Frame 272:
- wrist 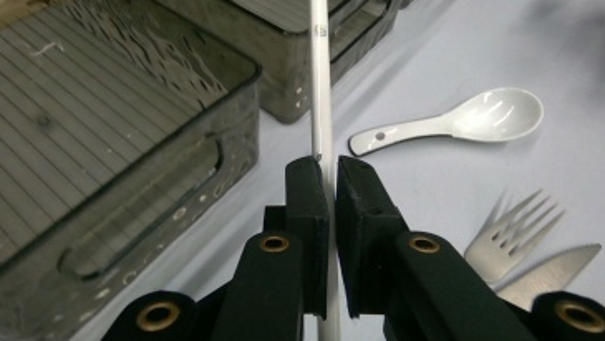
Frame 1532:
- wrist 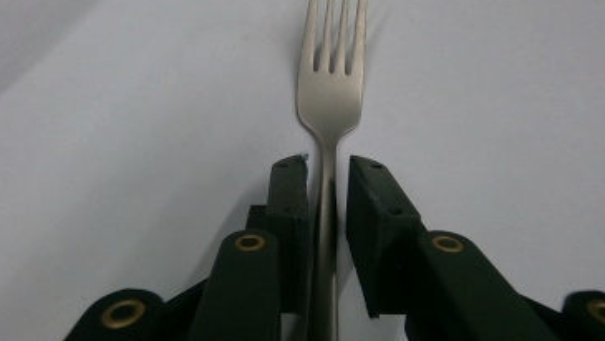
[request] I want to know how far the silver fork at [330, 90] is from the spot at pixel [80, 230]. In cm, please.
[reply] 9.2
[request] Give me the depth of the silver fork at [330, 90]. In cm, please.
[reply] 12.6
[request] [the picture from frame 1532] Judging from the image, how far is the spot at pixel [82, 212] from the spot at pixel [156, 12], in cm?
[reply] 8.5
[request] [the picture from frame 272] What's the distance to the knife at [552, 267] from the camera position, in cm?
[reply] 21.0
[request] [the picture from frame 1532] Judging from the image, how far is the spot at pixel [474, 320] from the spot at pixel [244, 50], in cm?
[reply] 11.9
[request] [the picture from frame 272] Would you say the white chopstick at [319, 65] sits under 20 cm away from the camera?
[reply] yes
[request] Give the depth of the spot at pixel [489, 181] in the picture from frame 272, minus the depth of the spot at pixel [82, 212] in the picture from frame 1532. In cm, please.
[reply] 13.2
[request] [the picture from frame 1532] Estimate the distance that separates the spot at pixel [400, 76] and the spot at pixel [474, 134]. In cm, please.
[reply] 3.4
